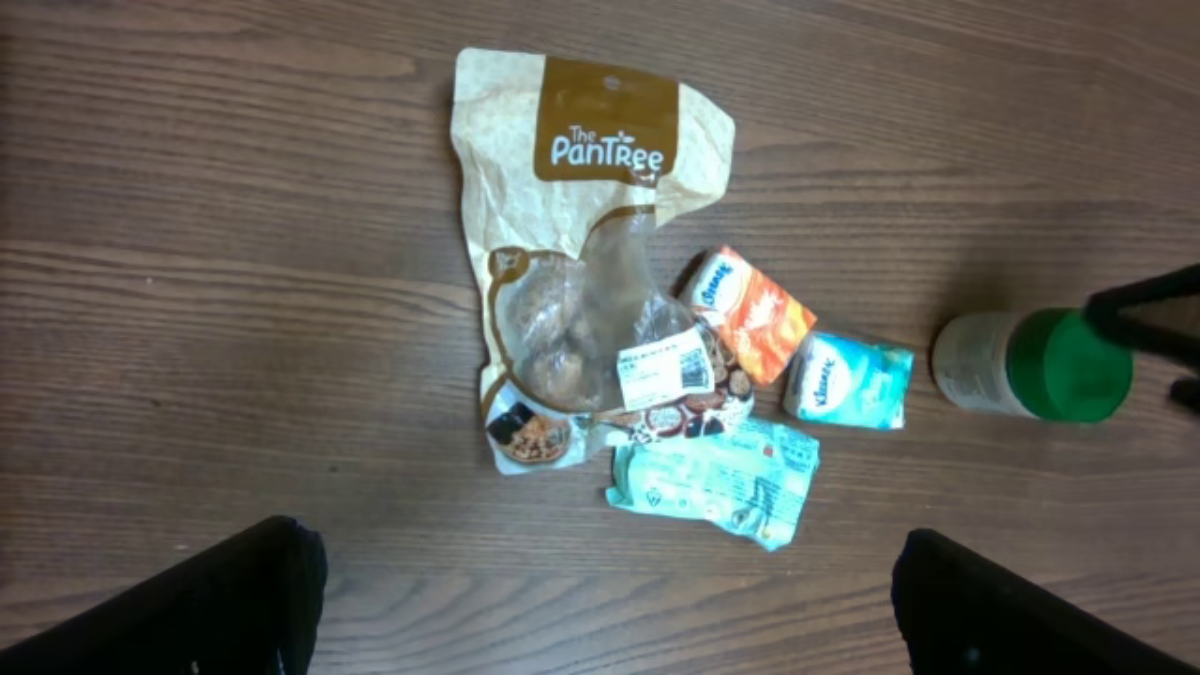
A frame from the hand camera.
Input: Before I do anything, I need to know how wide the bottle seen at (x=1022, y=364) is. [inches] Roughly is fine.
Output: Roughly 2in.
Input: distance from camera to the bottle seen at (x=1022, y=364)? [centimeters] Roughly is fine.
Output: About 34cm.
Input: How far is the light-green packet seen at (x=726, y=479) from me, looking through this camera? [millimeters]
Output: The depth is 345mm.
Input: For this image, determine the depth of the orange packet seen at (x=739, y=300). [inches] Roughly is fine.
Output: Looks like 14in.
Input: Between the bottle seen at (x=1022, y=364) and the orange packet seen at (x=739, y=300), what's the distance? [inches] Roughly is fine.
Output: Best guess: 7in.
